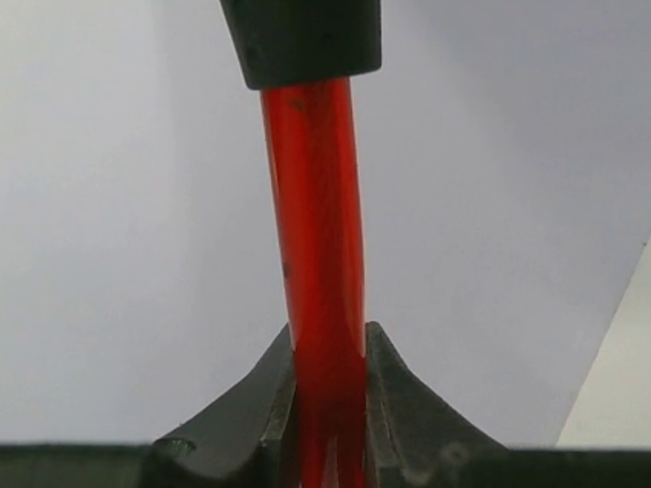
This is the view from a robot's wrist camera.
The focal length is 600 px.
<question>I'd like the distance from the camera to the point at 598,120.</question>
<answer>0.689 m</answer>
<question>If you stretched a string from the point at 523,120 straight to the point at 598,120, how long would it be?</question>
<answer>0.096 m</answer>
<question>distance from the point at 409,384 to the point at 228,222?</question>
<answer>0.531 m</answer>
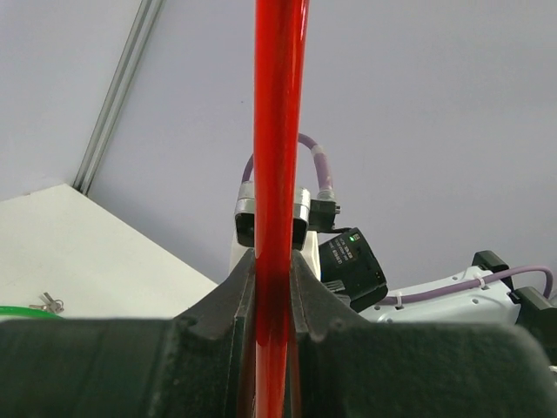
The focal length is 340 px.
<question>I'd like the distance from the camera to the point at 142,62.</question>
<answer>0.724 m</answer>
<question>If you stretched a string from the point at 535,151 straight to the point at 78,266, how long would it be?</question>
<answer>0.892 m</answer>
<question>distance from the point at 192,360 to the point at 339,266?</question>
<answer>0.243 m</answer>
